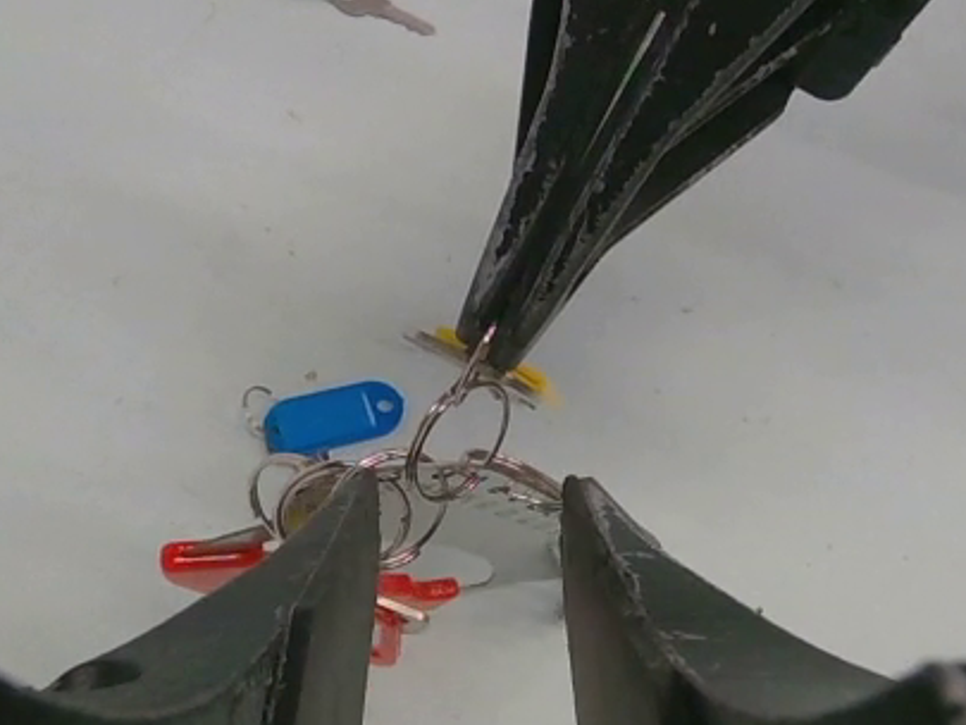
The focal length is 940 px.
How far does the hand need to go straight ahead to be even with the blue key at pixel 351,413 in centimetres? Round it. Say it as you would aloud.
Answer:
twelve centimetres
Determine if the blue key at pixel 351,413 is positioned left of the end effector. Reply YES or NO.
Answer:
YES
